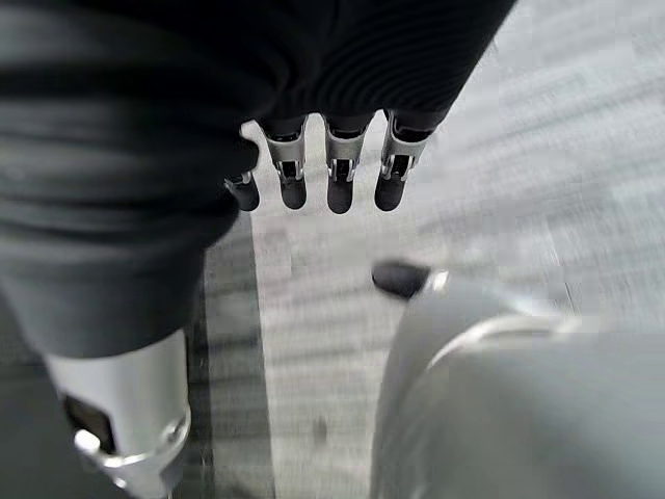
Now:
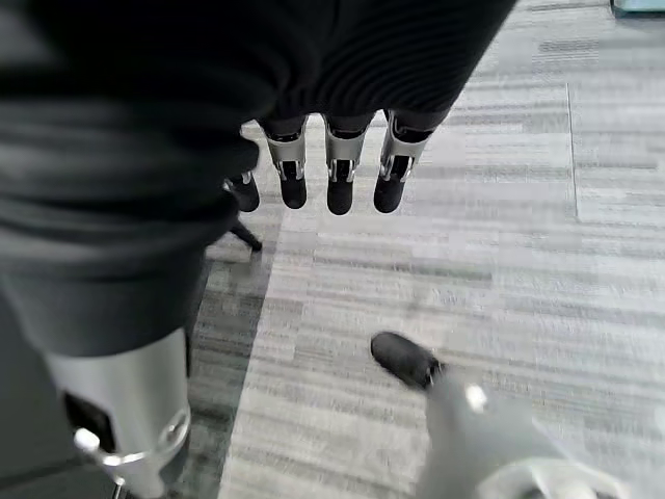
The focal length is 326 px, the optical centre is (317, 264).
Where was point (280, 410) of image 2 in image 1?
[297, 320]
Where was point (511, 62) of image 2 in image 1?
out of view
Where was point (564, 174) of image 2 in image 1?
hidden
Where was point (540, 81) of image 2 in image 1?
out of view
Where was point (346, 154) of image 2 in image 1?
on the gripper
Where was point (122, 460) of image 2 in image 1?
on the gripper
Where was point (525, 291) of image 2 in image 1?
[478, 142]
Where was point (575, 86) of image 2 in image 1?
out of view
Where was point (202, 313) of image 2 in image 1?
[209, 268]
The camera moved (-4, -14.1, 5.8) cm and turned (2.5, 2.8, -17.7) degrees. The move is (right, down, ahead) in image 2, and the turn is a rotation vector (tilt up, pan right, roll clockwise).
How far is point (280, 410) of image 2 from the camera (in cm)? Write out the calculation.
Same point in image 1: (297, 320)
Lens distortion: small
Corrected for the turn = (297, 320) rotated by (-2.5, -2.8, 17.7) degrees = (262, 324)
Disparity in y = 324 − 410 = -86 px
Pixels from centre = 324 − 264 = 60 px
Depth = (focal length × move down − pixels from centre × move ahead) ÷ disparity = (326 × (-14.1) − 60 × 5.8) ÷ (-86) = (-4596.6 − 348) ÷ (-86) = -4944.6 ÷ (-86) = 57.5 cm
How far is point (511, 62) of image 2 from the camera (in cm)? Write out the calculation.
Same point in image 1: out of view, so can't triangulate
Depth ≈ 65.8 cm
